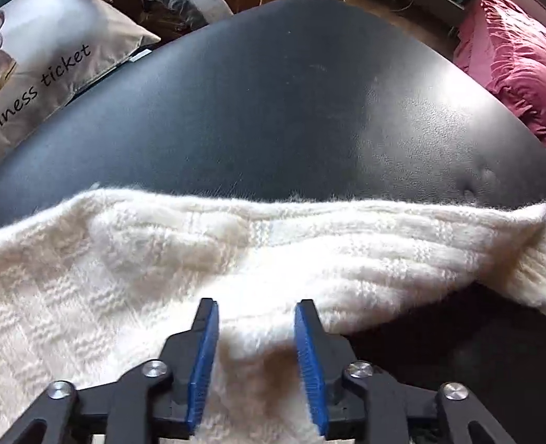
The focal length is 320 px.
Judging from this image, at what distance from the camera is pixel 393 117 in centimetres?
28.4

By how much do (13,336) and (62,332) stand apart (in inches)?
1.26

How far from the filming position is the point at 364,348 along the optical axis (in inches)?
6.93

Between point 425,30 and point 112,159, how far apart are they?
234.1cm

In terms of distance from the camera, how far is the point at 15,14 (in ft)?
1.090

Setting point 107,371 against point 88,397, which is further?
point 107,371

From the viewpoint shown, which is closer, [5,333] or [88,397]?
[88,397]

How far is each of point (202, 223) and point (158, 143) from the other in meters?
0.084

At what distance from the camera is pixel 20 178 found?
0.177m

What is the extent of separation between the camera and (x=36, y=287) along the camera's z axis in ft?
0.452

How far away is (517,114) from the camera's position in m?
0.584

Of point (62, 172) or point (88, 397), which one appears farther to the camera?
point (62, 172)

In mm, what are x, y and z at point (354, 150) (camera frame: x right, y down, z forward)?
(66, -58, 250)

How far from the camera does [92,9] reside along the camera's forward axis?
16.31 inches

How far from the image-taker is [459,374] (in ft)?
0.588

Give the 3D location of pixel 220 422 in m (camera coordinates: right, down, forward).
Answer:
(-0.024, 0.096, 0.132)

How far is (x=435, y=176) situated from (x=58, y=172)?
0.302 m
